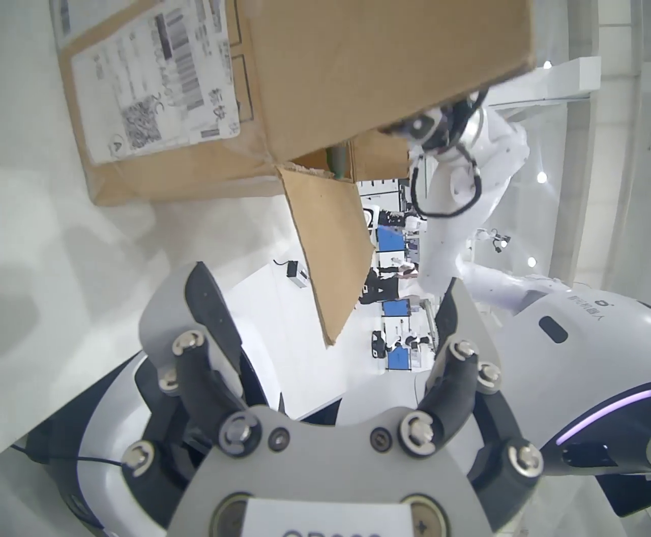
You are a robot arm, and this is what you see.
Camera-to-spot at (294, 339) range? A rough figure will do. 202 centimetres
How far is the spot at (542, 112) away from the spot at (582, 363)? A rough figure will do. 807 centimetres
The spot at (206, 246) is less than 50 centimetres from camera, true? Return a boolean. True
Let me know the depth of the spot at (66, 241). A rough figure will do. 16 centimetres
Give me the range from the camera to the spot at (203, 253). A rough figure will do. 29 centimetres
